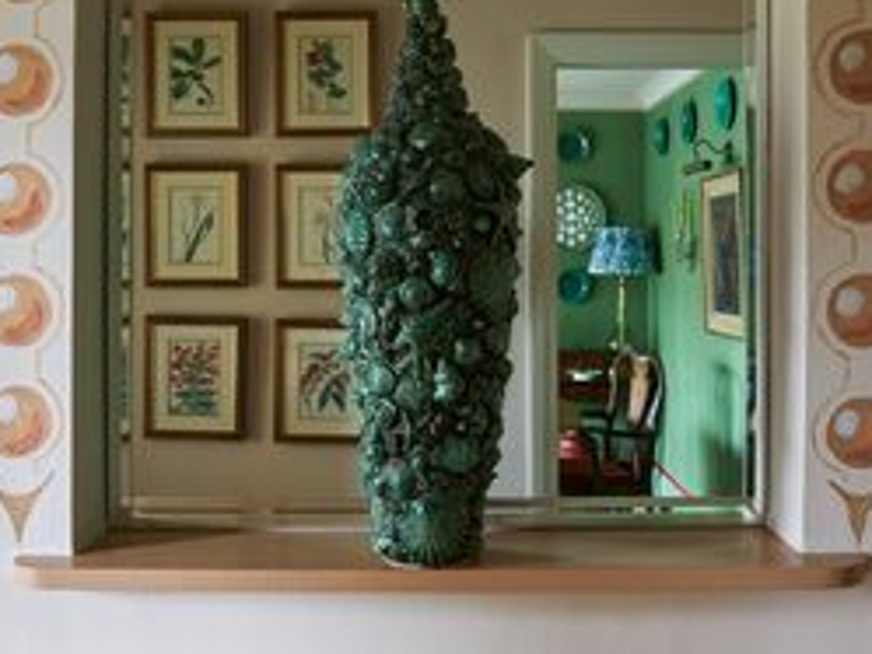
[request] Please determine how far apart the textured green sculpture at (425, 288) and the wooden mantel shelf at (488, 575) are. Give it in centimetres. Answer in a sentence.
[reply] In the real scene, the textured green sculpture at (425, 288) and the wooden mantel shelf at (488, 575) are separated by 32.6 centimetres, point to point.
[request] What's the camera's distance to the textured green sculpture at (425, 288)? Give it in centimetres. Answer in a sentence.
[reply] The camera sees the textured green sculpture at (425, 288) at a depth of 195.6 centimetres.
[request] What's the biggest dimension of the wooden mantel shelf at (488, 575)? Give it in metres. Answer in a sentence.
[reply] The longest measurement of the wooden mantel shelf at (488, 575) is around 0.950 metres.
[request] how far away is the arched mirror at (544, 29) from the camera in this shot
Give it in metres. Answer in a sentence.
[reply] Relative to the camera, the arched mirror at (544, 29) sits at a depth of 2.164 metres.
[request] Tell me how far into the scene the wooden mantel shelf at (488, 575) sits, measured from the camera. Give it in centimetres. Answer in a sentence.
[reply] The wooden mantel shelf at (488, 575) appears at a camera distance of 198.1 centimetres.
